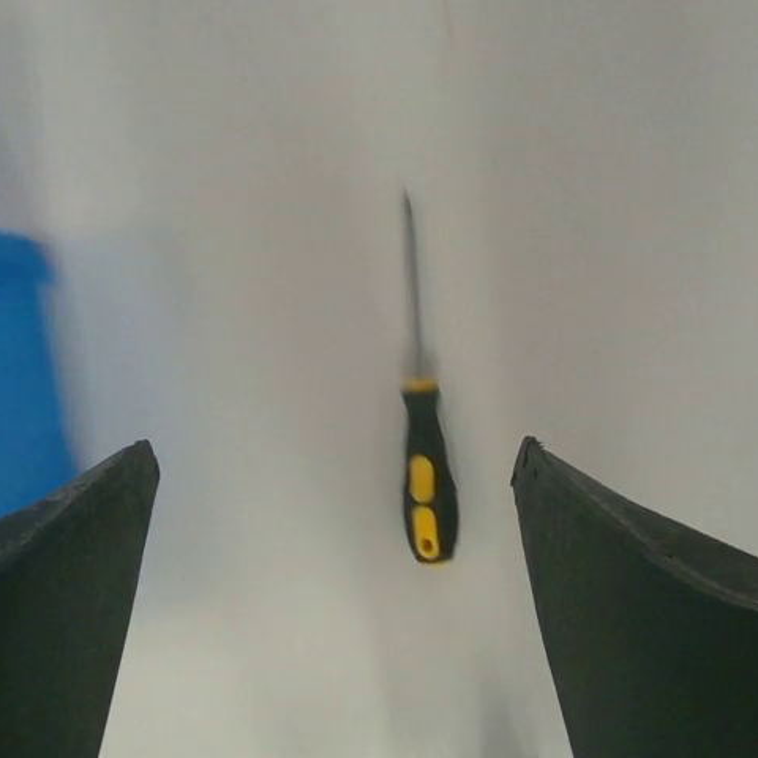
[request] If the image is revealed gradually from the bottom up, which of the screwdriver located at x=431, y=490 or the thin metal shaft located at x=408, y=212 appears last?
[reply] The thin metal shaft.
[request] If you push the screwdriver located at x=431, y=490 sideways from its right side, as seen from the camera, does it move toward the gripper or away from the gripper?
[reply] Toward the gripper.
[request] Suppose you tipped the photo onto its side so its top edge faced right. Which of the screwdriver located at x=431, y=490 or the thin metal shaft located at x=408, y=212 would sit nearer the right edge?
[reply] The thin metal shaft.
